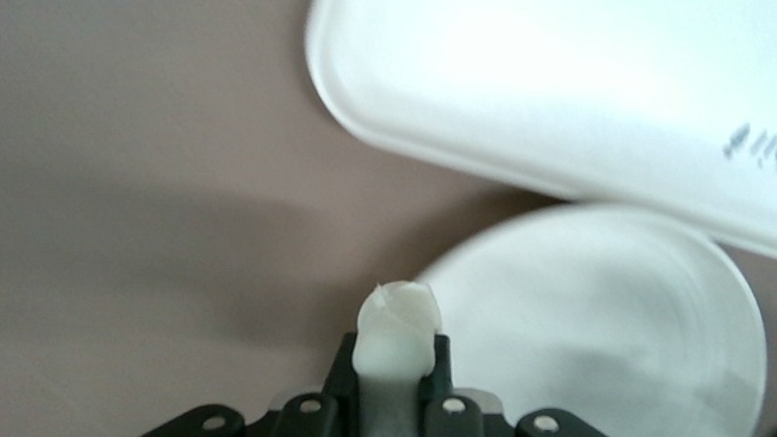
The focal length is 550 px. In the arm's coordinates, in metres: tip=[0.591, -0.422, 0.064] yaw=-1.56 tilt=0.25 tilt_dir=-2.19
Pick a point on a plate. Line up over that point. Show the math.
Plate: at (607, 315)
Where the gripper would land: (394, 387)
Offset right in the image ≈ 0.106 m
Offset up in the image ≈ -0.020 m (as if seen from straight overhead; perspective puts the point's pixel above the landing spot)
Image right, in the arm's axes = (cos(yaw), sin(yaw)) = (cos(-1.56), sin(-1.56)) = (0.011, -1.000)
Image up, in the arm's axes = (-sin(yaw), cos(yaw)) = (1.000, 0.011)
Move = offset right · image right + offset up · image up = 0.106 · (0.011, -1.000) + (-0.020) · (1.000, 0.011) = (-0.019, -0.106) m
Target = tip + move = (0.591, -0.422) + (-0.019, -0.106) = (0.572, -0.528) m
Distance to move = √((-0.019)² + (-0.106)²) = 0.108 m
Lined up before the move (within 0.02 m)? 0.108 ≥ 0.02, so no
